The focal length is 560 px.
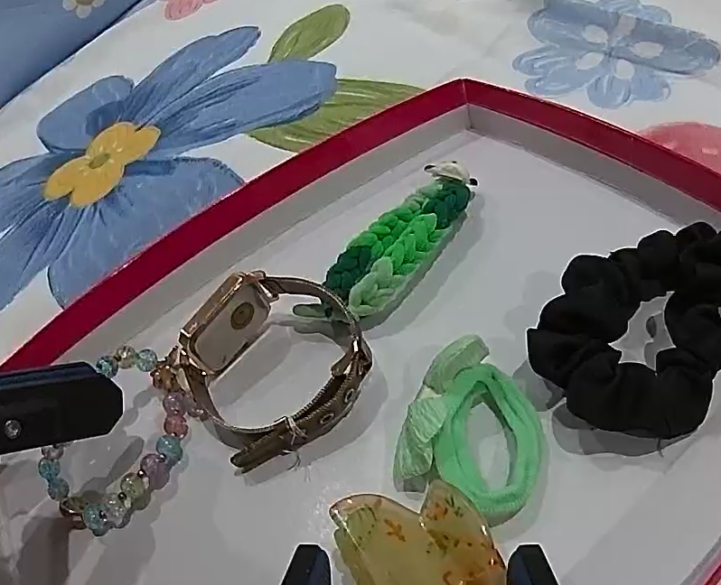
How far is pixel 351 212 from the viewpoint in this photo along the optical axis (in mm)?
233

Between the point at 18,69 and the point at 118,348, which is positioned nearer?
the point at 118,348

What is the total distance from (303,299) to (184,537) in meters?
0.094

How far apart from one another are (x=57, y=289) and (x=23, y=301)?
2.2 cm

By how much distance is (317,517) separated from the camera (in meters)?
0.144

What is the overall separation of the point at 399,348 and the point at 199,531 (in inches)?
3.36

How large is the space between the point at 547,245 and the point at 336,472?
0.368 feet

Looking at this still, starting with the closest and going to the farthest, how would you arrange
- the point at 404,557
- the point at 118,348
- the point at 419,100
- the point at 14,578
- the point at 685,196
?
the point at 404,557
the point at 14,578
the point at 685,196
the point at 118,348
the point at 419,100

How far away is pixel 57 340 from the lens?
0.661ft

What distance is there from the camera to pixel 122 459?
0.570 feet

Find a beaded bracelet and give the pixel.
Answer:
[131, 467]

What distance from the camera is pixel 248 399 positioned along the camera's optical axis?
7.05 inches

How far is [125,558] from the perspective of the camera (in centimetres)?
14.7

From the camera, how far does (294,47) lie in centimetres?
34.6

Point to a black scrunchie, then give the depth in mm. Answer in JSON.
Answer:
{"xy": [646, 331], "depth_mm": 155}

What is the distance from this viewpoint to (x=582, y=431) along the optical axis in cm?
14.2

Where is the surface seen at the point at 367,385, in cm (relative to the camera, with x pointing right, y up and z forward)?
(0.2, -2.9, 17.2)

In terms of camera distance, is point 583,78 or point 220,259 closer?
point 220,259

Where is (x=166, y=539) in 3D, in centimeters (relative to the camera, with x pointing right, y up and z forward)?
(-6.0, -7.1, 14.9)
